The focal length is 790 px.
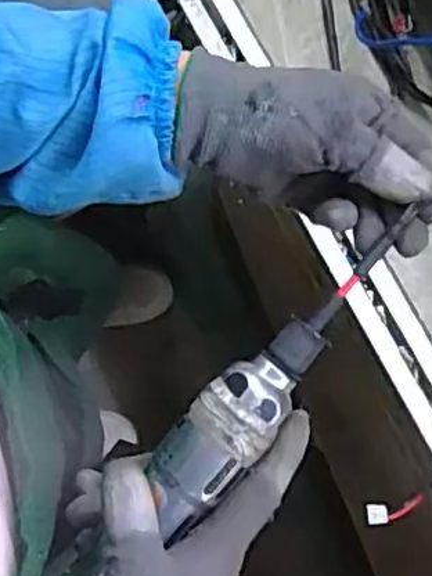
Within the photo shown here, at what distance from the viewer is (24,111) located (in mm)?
385

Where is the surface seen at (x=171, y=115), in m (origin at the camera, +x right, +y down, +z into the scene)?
(-0.024, -0.089, 0.402)

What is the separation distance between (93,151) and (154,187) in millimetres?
46

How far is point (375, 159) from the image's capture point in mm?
390

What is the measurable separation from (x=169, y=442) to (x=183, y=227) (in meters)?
0.993

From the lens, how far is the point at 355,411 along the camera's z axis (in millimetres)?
1170

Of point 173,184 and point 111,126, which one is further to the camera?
point 173,184

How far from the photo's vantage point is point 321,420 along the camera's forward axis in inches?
47.24

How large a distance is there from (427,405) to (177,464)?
0.276m

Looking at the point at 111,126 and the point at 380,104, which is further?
the point at 380,104

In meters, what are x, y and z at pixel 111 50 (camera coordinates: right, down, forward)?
(-0.050, -0.113, 0.369)

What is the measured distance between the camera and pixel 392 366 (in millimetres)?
606

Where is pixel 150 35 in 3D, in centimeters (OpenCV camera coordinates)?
(-3.4, -12.8, 39.2)

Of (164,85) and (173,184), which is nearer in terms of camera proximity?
(164,85)

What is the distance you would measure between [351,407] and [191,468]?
0.815 meters

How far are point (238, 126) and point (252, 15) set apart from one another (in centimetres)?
27.3

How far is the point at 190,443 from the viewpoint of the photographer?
38.7 cm

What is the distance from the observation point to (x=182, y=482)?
1.269ft

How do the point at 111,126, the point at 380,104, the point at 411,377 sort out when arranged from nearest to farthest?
the point at 111,126, the point at 380,104, the point at 411,377

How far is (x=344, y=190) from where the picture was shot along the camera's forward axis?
41.9 cm

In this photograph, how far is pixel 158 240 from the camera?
1.389 metres

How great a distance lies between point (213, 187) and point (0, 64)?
0.930m

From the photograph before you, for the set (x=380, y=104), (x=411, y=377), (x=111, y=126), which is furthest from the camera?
(x=411, y=377)
